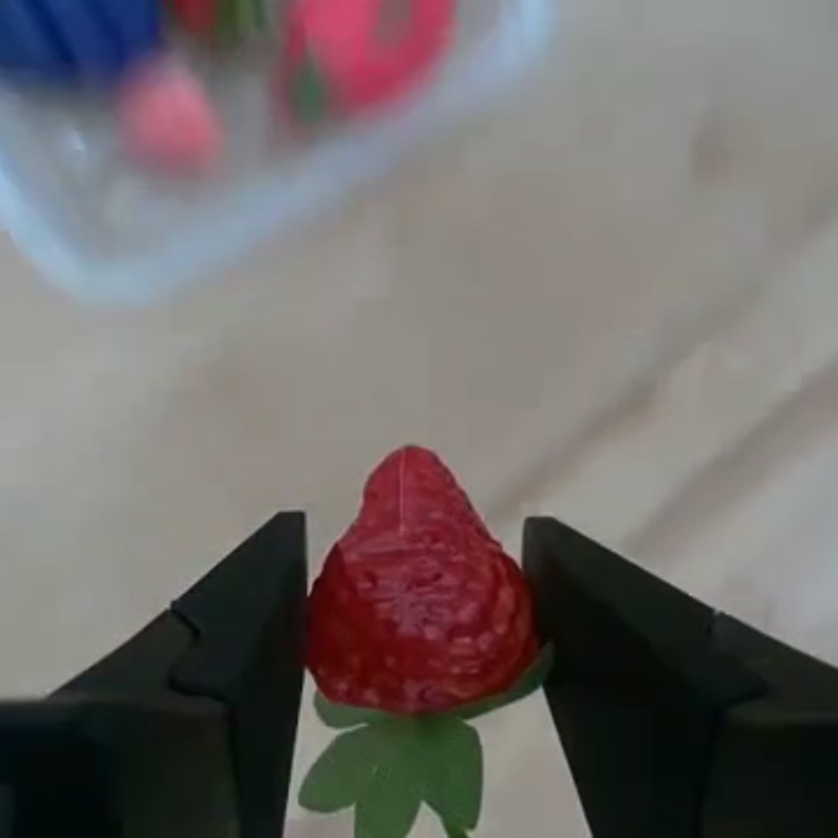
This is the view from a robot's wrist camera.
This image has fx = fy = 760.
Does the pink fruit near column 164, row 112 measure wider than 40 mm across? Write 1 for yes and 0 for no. 0
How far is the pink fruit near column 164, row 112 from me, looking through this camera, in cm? Close to 22.5 cm.
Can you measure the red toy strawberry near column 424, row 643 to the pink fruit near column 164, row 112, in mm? Around 192 mm.
